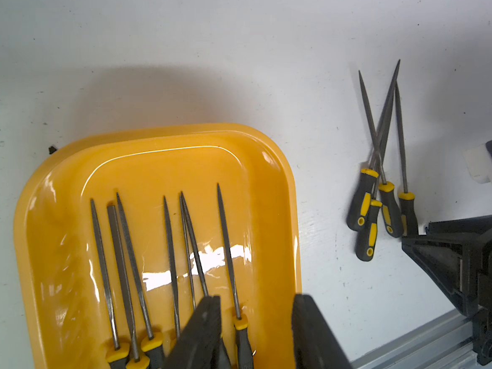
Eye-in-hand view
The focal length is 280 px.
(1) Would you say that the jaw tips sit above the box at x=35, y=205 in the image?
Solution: No.
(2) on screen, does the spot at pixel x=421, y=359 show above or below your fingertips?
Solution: Below.
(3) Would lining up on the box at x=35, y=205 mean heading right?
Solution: No.
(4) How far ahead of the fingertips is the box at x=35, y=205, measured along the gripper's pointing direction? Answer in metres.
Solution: About 0.063 metres.
